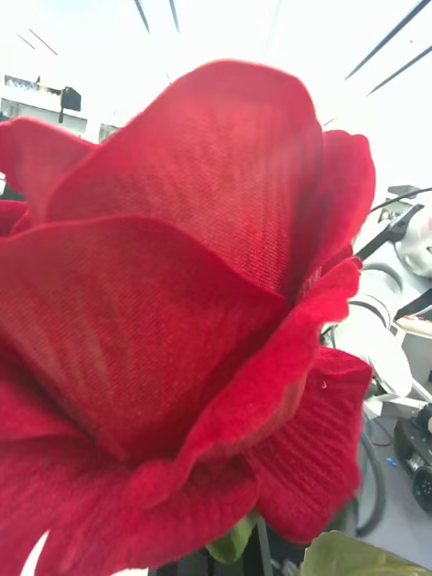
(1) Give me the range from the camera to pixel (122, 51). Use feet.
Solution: roughly 14.7 ft
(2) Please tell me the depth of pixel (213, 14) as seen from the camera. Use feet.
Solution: roughly 11.4 ft
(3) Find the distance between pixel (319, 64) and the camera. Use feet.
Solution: roughly 12.1 ft
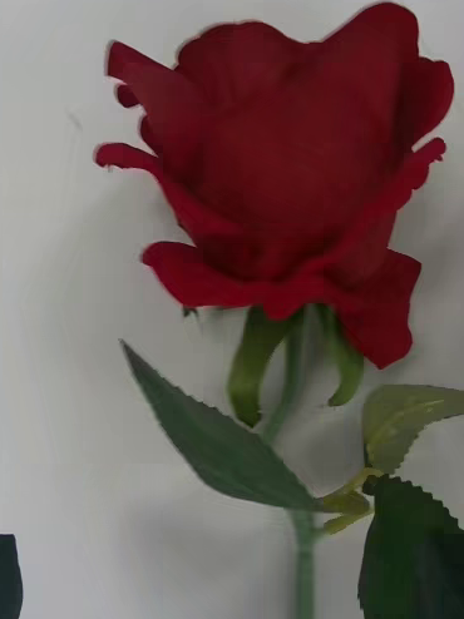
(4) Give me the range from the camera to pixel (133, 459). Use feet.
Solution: roughly 0.5 ft
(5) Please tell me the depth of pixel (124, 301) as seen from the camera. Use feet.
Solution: roughly 0.5 ft
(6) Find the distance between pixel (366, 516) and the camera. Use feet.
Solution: roughly 0.5 ft
